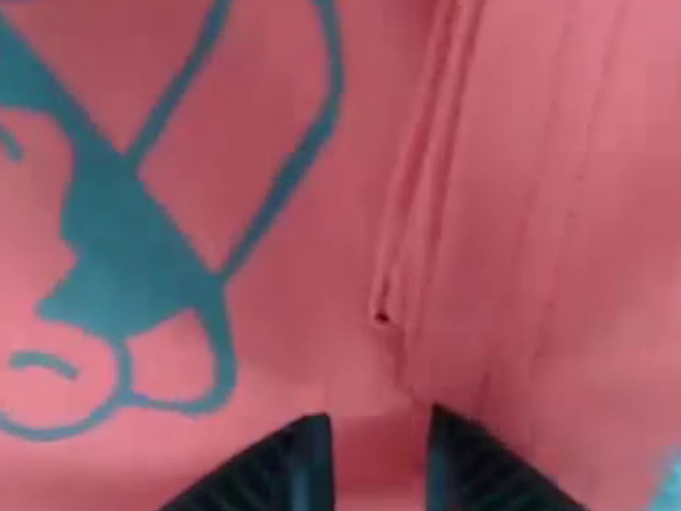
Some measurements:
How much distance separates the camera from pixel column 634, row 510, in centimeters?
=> Pixel column 634, row 510 is at a depth of 15 centimeters.
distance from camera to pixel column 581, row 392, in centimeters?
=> Measured from the camera, pixel column 581, row 392 is 14 centimeters away.
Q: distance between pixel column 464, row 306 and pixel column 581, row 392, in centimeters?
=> The estimated distance from pixel column 581, row 392 to pixel column 464, row 306 is 3 centimeters.
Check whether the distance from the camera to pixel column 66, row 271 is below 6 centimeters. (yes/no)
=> no
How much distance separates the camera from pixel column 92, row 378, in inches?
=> Measured from the camera, pixel column 92, row 378 is 6 inches away.
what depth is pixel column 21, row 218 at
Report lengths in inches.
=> Looking through the camera, pixel column 21, row 218 is about 5 inches away.
